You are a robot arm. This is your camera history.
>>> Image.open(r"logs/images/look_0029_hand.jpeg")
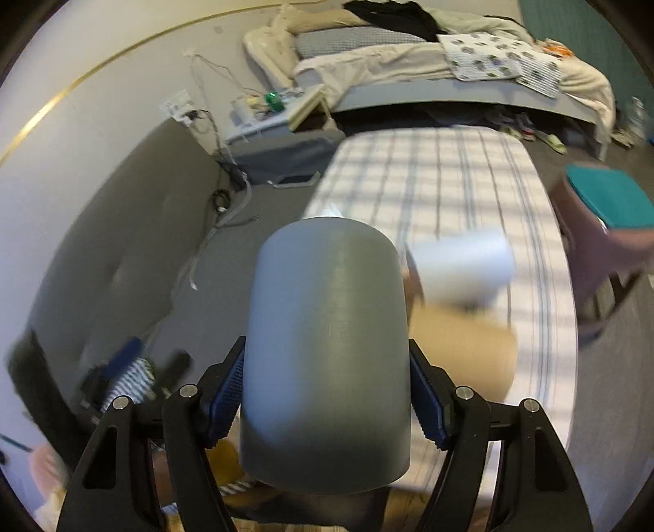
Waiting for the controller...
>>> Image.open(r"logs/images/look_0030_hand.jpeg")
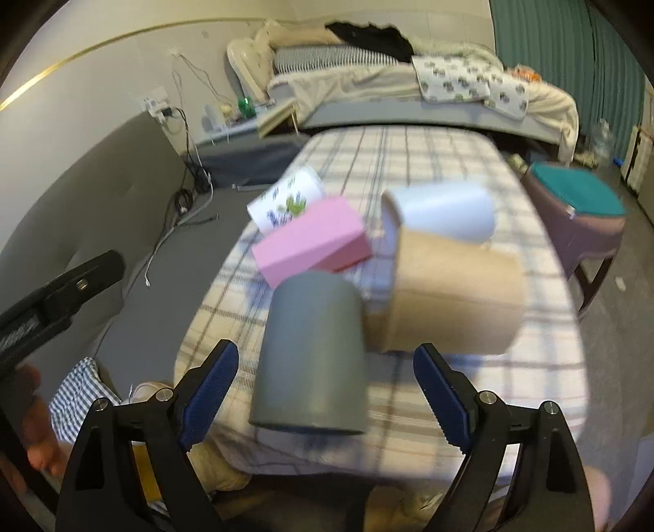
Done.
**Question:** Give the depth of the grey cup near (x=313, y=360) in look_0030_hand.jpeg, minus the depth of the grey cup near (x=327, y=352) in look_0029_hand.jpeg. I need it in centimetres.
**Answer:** 4.1

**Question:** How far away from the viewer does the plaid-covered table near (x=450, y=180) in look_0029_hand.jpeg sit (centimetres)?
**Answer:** 33.9

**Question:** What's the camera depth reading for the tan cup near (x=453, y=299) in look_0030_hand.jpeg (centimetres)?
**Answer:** 12.3

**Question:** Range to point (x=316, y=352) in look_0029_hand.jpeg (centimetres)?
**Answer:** 8.2

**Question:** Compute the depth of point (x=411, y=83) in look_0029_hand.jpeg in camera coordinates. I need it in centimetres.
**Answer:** 98.3

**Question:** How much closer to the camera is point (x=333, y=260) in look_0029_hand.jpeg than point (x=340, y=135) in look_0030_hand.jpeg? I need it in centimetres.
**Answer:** 40.3

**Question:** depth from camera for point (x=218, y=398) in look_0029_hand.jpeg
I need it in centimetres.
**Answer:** 7.3

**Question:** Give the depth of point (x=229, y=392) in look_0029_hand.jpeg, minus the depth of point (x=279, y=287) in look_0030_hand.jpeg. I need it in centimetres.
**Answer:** -8.4

